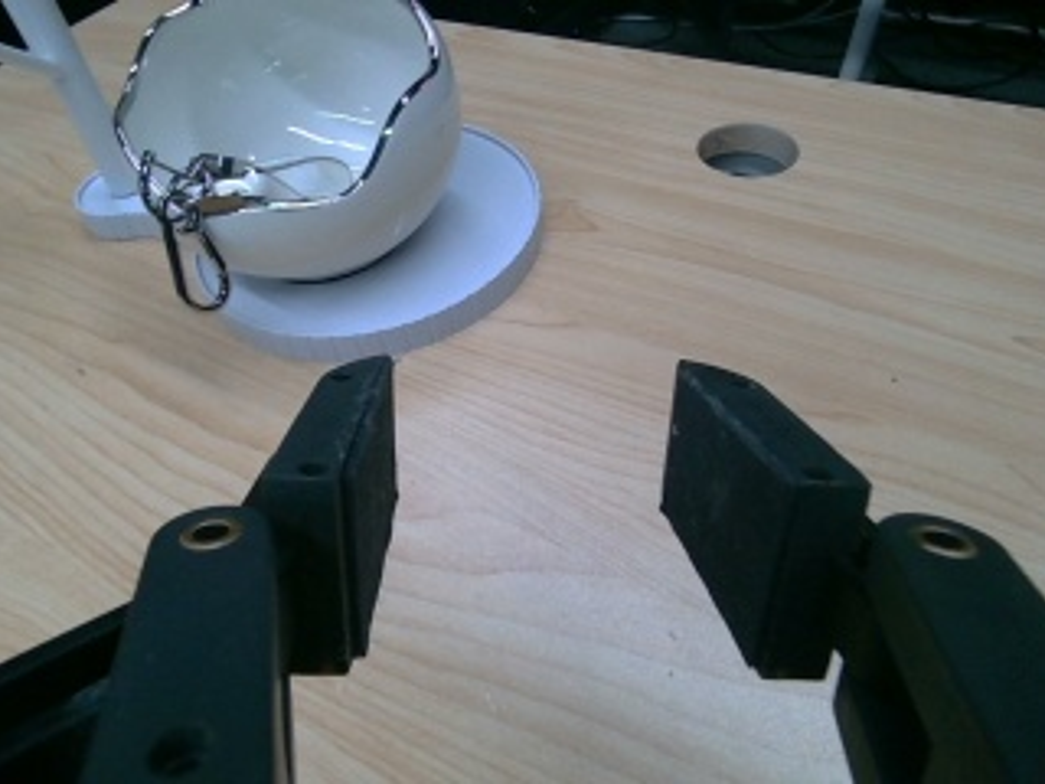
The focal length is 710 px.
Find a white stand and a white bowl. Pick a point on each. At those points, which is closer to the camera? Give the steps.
White stand: at (109, 204), depth ~ 37.5 cm
White bowl: at (285, 102), depth ~ 33.3 cm
Depths: 33.3 < 37.5
Closer: white bowl
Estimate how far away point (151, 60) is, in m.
0.290
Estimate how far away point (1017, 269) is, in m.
0.289
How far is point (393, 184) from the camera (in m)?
0.264
